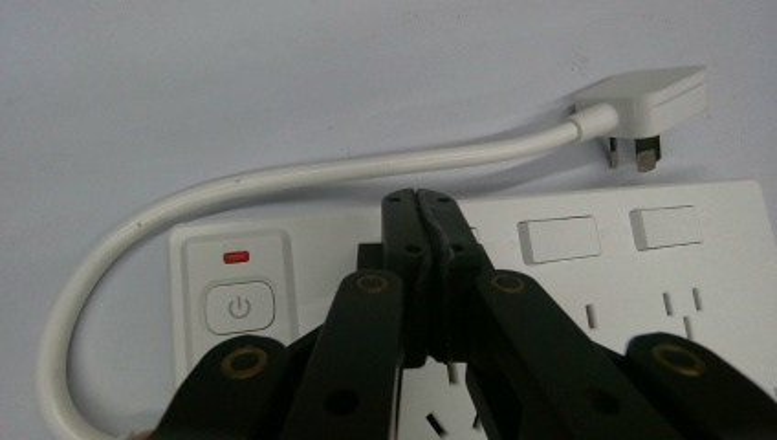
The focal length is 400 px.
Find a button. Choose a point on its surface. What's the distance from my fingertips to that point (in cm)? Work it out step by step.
Where the fingertips would meet: at (424, 227), depth ≈ 11.2 cm
Button: at (239, 303), depth ≈ 10.7 cm
Ahead = object depth - fingertip depth = 10.7 - 11.2 = -0.5 cm
Right of the fingertips ≈ -5.0 cm
Down from the fingertips ≈ 2.1 cm
Straight-line distance = sqrt(ahead^2 + right^2 + down^2) = sqrt((-0.5)^2 + (-5.0)^2 + 2.1^2) = 5.4 cm
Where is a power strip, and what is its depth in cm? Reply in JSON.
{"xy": [651, 259], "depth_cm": 13.7}
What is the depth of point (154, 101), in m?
0.137
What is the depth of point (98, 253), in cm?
12.1
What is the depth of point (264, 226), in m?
0.114
